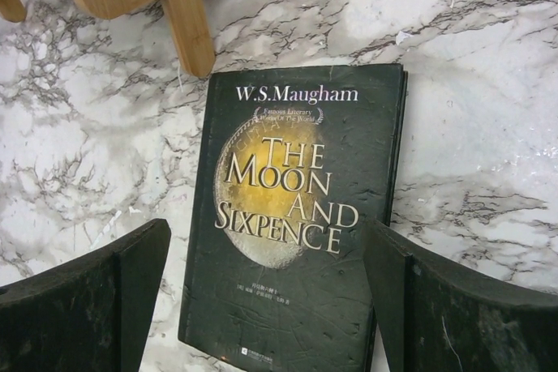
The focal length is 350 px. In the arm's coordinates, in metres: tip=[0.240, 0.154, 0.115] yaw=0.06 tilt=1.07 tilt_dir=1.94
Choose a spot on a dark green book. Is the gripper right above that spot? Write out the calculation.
Dark green book: pixel (302, 123)
Where the gripper would land: (333, 223)
Error right in the picture: about -0.019 m
Error up in the picture: about 0.067 m
Picture right, in the arm's axes = (cos(yaw), sin(yaw)) = (cos(0.06), sin(0.06)) = (0.998, 0.060)
Picture up, in the arm's axes = (-sin(yaw), cos(yaw)) = (-0.060, 0.998)
Move = error right * picture right + error up * picture up = -0.019 * (0.998, 0.060) + 0.067 * (-0.060, 0.998) = (-0.023, 0.066) m
Target = tip + move = (0.240, 0.154) + (-0.023, 0.066) = (0.217, 0.220) m
Distance to move = sqrt((-0.023)^2 + 0.066^2) = 0.070 m
Lined up (within 0.02 m)? 0.070 >= 0.02, so no
